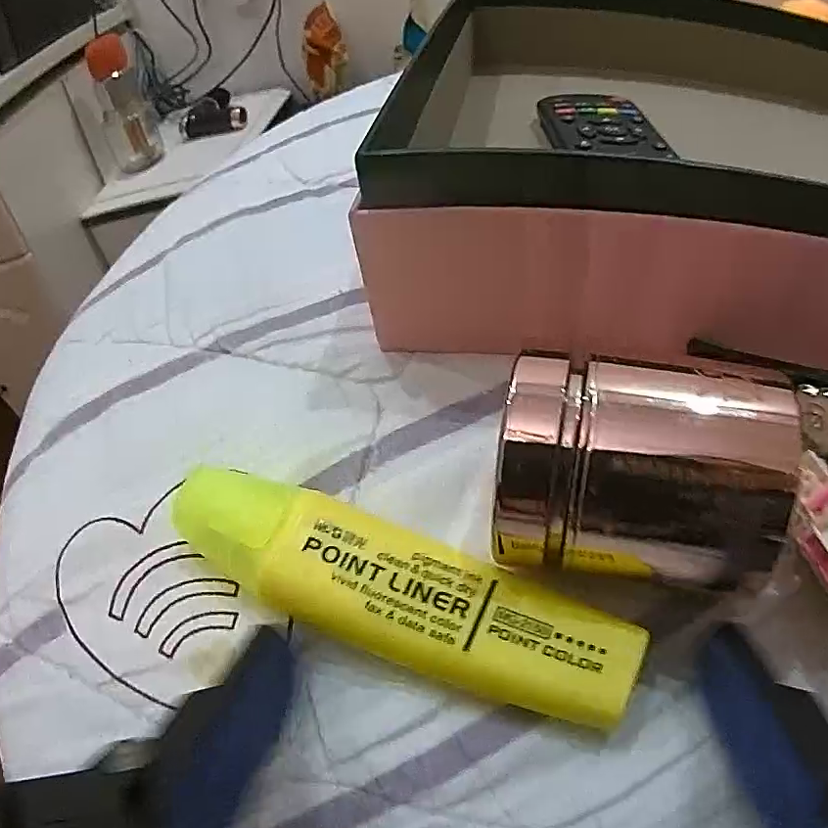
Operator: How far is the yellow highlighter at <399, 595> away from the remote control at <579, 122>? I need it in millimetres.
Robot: 195 millimetres
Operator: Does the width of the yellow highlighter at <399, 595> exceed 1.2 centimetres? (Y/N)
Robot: Y
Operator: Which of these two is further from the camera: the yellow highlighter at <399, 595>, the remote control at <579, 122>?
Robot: the remote control
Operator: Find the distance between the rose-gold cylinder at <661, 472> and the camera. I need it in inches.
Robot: 4 inches
